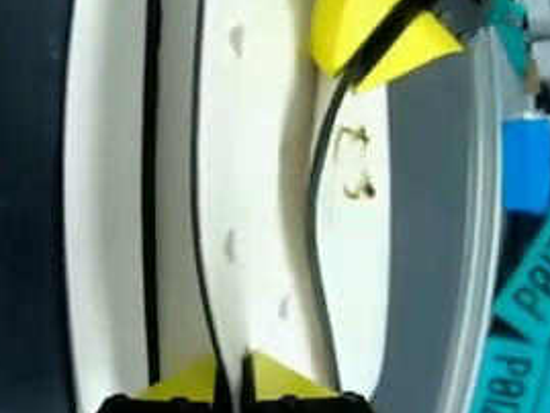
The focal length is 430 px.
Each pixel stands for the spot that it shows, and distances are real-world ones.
(1) What is the Euclidean distance between the spot at pixel <97, 336> and the spot at pixel <33, 240>?
Solution: approximately 1.4 in
(2) Can you see whether the spot at pixel <19, 170> or the spot at pixel <133, 164> is farther from the camera?
Solution: the spot at pixel <133, 164>
(3) What's the depth to the spot at pixel <524, 123>?
Solution: approximately 30.4 in
(4) Tell me by how much the spot at pixel <97, 336> is farther from the camera than the spot at pixel <268, 371>.
Solution: approximately 0.9 in
